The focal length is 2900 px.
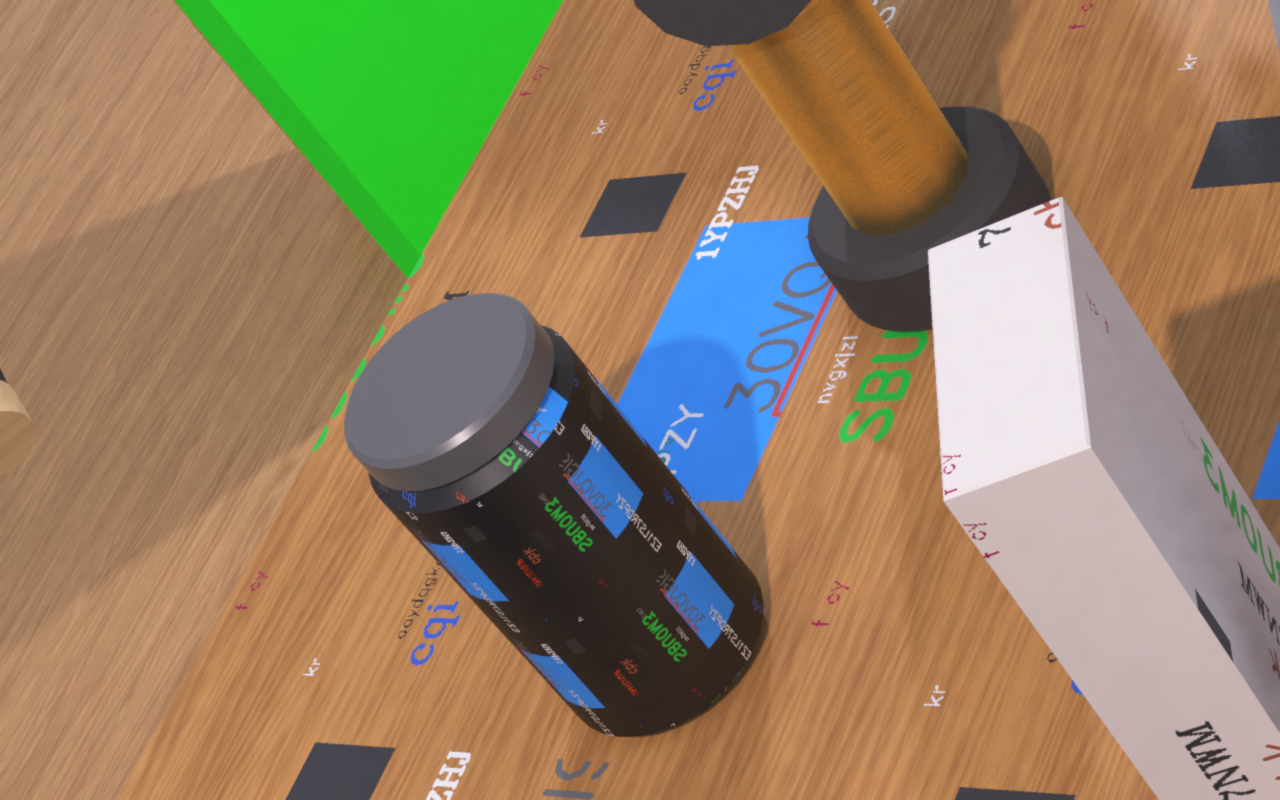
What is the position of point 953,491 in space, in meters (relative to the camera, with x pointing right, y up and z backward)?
(0.074, -0.022, -0.686)

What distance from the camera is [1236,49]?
3.361 ft

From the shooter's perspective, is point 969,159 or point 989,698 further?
point 969,159

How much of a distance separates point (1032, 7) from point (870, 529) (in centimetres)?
25.0

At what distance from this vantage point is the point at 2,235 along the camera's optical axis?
2.922 metres

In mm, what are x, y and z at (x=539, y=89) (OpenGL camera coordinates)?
(-43, 134, -1249)

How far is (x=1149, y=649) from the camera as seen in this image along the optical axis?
0.722 metres

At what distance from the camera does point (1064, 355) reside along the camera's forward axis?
697 millimetres

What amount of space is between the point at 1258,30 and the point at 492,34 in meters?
1.445

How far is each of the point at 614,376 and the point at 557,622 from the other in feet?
0.654

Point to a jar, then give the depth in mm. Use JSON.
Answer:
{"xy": [554, 514], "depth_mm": 879}

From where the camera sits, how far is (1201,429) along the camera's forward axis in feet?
2.585

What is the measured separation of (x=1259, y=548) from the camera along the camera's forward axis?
80.1cm

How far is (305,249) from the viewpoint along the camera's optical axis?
260.1 cm

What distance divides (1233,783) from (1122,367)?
11.7cm

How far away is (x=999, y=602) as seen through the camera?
90.9 centimetres

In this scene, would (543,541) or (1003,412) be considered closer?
(1003,412)

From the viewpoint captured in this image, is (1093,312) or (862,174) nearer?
(1093,312)
